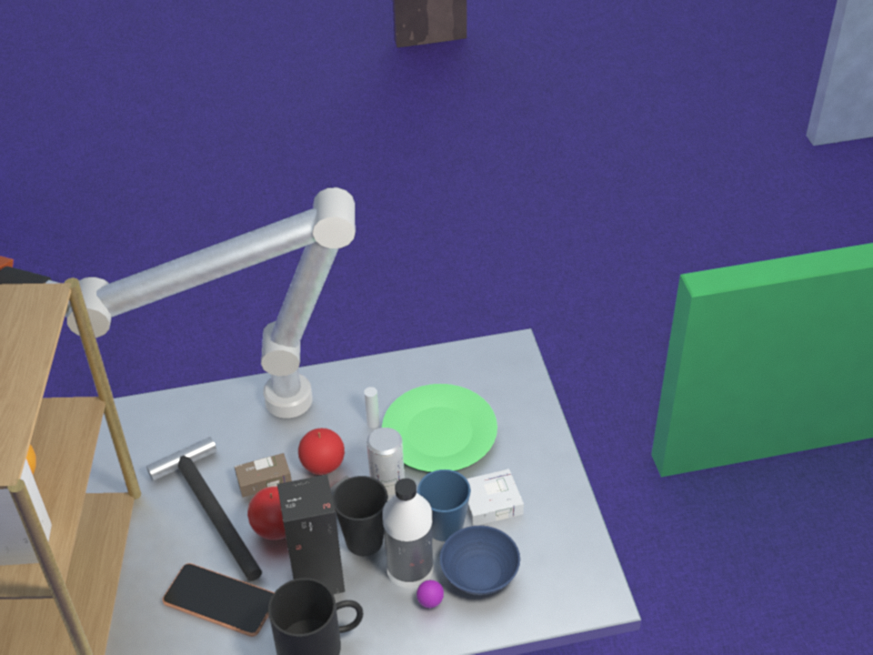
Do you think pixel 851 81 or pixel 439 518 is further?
pixel 851 81

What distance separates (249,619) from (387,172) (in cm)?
239.8

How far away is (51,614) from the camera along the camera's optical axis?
1.851 metres

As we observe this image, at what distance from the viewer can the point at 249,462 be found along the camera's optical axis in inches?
79.27

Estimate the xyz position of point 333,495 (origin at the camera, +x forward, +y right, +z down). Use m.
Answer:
(1.868, -0.150, 0.244)

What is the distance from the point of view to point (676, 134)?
4169 millimetres

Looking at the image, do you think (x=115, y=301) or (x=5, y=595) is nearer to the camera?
(x=5, y=595)

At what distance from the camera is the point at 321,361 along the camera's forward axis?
3482 millimetres

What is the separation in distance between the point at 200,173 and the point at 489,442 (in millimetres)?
2284

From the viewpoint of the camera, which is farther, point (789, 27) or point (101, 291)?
point (789, 27)

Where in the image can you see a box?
[262, 474]

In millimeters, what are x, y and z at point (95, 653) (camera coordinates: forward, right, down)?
(1805, -479, 459)

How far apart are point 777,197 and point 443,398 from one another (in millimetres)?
2145

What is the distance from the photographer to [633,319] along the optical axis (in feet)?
11.725

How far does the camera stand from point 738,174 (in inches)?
158.18

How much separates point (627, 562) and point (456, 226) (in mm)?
1270

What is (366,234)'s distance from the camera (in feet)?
12.624

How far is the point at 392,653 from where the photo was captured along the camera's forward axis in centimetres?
180.4
